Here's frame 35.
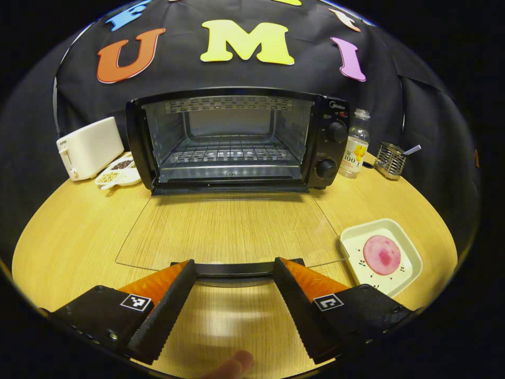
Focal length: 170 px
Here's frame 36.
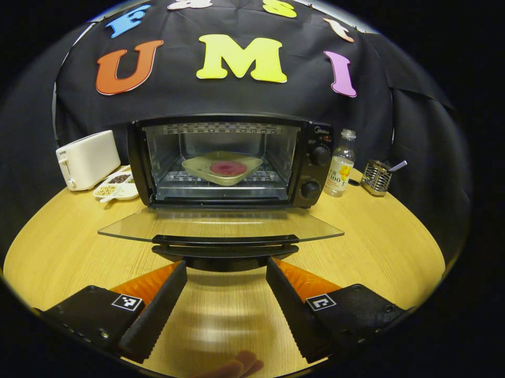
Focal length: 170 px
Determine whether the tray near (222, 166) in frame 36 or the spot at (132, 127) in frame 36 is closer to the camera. the spot at (132, 127) in frame 36
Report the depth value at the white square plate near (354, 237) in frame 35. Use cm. 20.7cm
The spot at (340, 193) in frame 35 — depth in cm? 30.1cm
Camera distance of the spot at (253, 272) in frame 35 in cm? 14.8cm
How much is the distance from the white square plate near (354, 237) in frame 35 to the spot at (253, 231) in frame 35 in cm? 15.2cm
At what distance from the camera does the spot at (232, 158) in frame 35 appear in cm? 31.2cm
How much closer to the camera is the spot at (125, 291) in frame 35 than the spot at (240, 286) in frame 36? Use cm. 11.1cm
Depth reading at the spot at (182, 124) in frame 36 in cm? 20.7cm
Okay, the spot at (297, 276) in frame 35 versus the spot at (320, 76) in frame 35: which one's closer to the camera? the spot at (297, 276) in frame 35
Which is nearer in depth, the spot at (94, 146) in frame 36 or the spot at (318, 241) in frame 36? the spot at (318, 241) in frame 36
